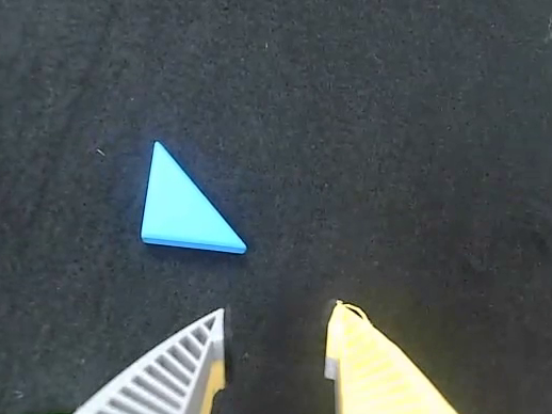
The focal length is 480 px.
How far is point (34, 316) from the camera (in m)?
0.152
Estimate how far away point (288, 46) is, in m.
0.188
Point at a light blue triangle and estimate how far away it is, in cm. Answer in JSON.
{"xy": [182, 208], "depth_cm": 15.8}
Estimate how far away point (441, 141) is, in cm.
18.6
